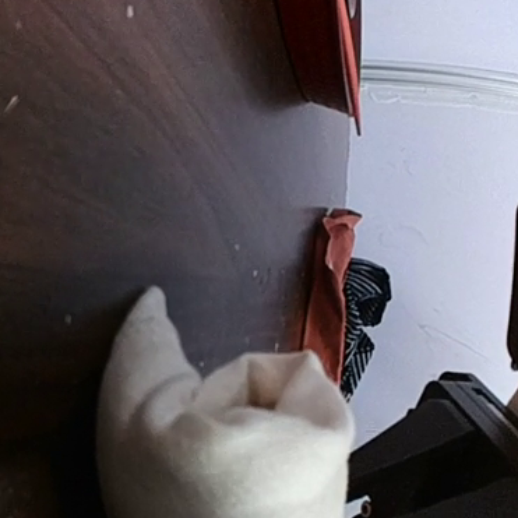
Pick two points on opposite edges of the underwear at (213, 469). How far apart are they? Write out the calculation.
True size ≈ 4.3 cm
Endpoints: (98, 467), (347, 473)
Size in the image = √((347 - 98)² + (473 - 467)²) = 249 px
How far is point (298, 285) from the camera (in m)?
0.286
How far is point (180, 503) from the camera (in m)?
0.066
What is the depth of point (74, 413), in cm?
7.5
